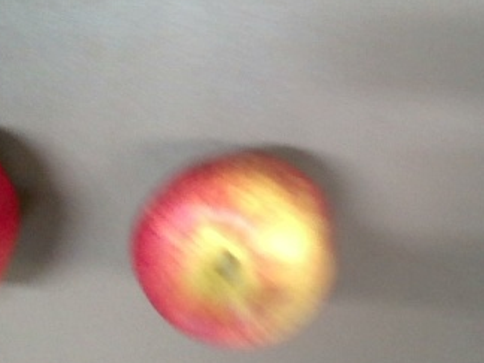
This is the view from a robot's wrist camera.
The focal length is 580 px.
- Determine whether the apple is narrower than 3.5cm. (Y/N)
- N
